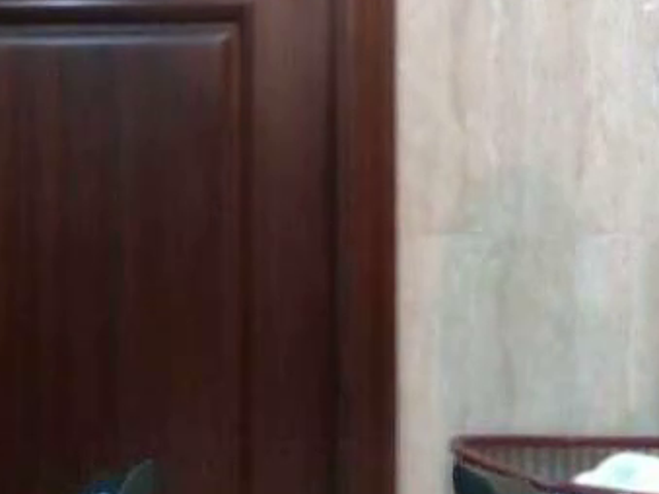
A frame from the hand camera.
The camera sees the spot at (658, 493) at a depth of twenty-four inches.
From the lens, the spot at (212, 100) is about thirty-five inches away.
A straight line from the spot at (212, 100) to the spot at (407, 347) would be fifteen inches long.
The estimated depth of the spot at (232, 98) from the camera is thirty-six inches.
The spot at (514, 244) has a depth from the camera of thirty-three inches.
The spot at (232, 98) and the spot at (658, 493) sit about twenty-five inches from each other.
